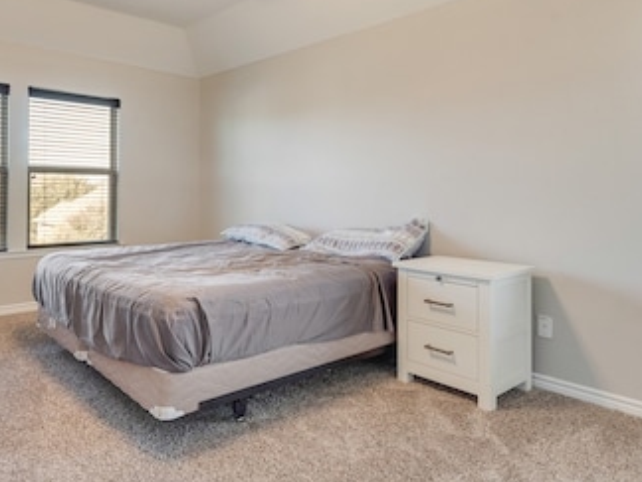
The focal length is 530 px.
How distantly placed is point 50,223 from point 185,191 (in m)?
1.44

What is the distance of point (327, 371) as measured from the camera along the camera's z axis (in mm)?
3142

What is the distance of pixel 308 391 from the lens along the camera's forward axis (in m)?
2.99

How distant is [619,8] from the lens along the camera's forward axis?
8.99 ft

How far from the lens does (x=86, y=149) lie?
4764mm

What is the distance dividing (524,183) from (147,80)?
3.73 metres

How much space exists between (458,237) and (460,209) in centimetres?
18

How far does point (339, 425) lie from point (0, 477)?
1445mm

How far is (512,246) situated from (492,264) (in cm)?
21

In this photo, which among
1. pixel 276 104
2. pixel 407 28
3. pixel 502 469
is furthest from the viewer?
pixel 276 104

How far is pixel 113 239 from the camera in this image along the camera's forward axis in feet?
16.6

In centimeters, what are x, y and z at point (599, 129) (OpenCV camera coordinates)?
(143, -60, 287)

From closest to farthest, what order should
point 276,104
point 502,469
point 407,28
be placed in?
point 502,469, point 407,28, point 276,104

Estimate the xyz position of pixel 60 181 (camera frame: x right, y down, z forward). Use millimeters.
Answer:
(-2439, -562, 4625)

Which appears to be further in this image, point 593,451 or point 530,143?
point 530,143

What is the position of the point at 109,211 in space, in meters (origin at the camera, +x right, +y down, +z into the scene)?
(-2.12, -0.31, 5.02)

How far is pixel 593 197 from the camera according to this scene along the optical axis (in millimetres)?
2924

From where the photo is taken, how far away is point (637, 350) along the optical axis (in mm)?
2861

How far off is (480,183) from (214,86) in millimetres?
3147

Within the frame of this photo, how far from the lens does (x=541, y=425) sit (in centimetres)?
271

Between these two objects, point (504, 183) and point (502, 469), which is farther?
point (504, 183)

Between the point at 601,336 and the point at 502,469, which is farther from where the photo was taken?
the point at 601,336

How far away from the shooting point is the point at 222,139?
209 inches
